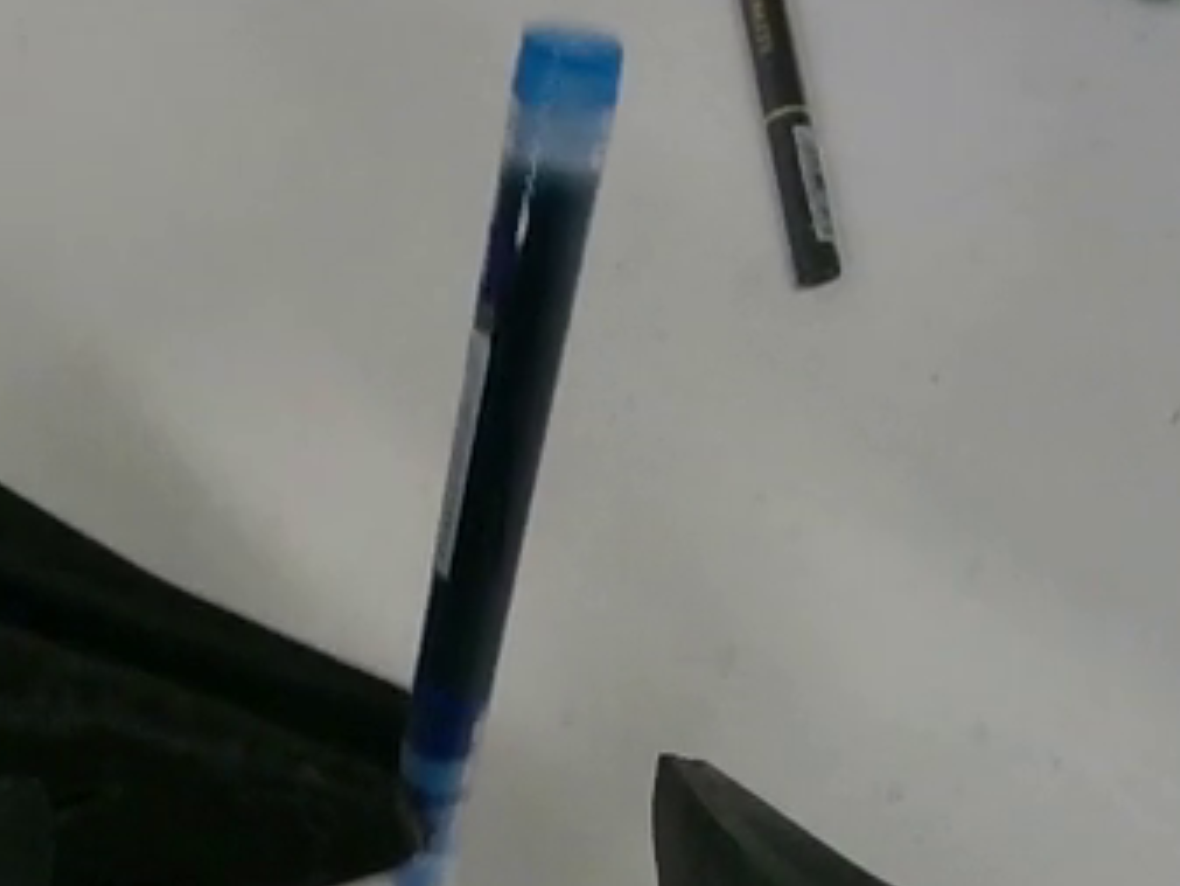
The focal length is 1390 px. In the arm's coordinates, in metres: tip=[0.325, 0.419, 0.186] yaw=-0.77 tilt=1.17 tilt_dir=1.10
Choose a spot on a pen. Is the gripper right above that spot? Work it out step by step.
Pen: pixel (568, 68)
Spot straight below the gripper: (831, 842)
Offset right in the image ≈ 0.041 m (as if seen from straight overhead; perspective puts the point's pixel left of the landing spot)
Offset up in the image ≈ 0.059 m
Image right, in the arm's axes = (cos(yaw), sin(yaw)) = (cos(-0.77), sin(-0.77)) = (0.718, -0.696)
Image up, in the arm's axes = (-sin(yaw), cos(yaw)) = (0.696, 0.718)
Move = offset right * image right + offset up * image up = 0.041 * (0.718, -0.696) + 0.059 * (0.696, 0.718) = (0.071, 0.014) m
New position = tip + move = (0.325, 0.419) + (0.071, 0.014) = (0.396, 0.433) m
Length of the move = sqrt(0.071^2 + 0.014^2) = 0.072 m
Lined up (within 0.02 m)? 0.072 >= 0.02, so no
